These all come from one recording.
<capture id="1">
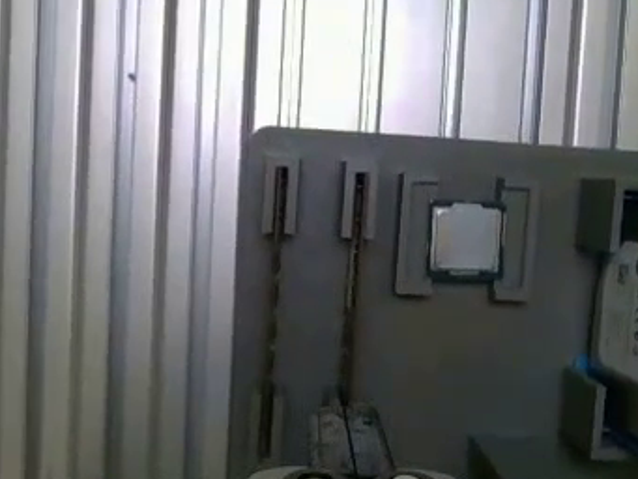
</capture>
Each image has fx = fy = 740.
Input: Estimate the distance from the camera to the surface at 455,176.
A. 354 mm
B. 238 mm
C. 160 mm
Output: A
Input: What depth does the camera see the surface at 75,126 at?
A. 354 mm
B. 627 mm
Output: A
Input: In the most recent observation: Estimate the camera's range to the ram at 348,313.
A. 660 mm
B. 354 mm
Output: B
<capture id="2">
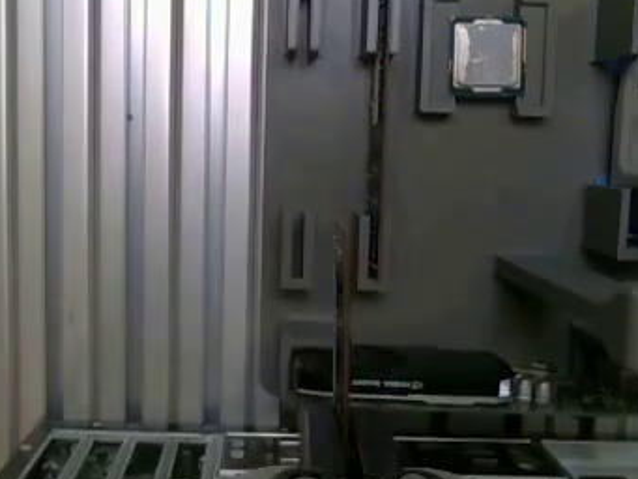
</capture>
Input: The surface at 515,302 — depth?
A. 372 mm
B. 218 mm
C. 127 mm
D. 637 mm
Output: A
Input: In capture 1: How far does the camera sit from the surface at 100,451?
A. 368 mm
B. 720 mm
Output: A
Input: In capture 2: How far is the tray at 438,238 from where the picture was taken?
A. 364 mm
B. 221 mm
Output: A
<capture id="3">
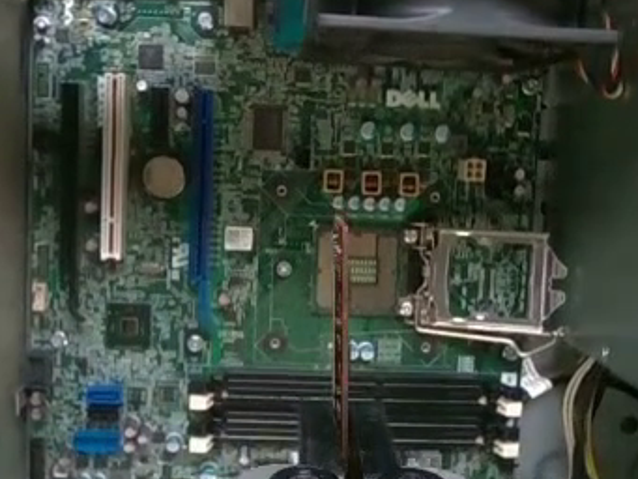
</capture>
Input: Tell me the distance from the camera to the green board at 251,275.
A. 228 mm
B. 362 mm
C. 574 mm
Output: B
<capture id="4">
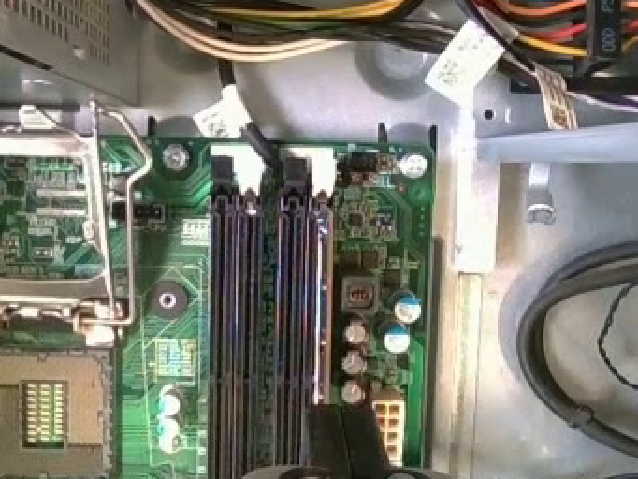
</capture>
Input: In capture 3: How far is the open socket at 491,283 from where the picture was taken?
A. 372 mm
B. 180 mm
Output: A
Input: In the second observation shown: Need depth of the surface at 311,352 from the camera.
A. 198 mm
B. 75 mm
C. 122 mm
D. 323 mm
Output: D
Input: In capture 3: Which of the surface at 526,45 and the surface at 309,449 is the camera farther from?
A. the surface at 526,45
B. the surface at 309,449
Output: A
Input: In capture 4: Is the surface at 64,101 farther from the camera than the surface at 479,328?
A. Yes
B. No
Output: B
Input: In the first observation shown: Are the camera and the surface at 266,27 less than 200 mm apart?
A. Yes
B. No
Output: B
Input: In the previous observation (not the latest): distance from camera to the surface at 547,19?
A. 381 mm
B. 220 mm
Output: B
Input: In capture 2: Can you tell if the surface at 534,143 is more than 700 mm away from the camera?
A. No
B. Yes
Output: A
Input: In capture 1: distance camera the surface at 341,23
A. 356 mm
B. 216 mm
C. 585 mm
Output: A
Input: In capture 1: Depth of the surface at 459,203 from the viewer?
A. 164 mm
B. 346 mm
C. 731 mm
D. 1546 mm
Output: B
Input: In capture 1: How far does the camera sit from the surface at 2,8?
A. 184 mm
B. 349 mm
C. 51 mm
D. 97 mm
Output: B
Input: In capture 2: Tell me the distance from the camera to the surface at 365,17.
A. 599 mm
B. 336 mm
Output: B
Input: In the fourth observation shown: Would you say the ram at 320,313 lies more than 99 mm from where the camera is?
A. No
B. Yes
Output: B
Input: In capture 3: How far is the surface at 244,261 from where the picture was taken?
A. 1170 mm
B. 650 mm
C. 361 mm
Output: C
